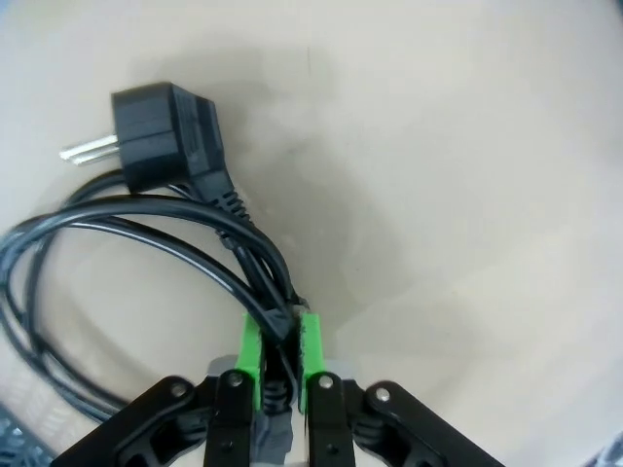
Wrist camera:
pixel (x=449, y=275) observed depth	6 in
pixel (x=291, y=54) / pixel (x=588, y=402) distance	13 in
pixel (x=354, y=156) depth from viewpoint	5 in
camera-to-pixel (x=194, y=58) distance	5 in
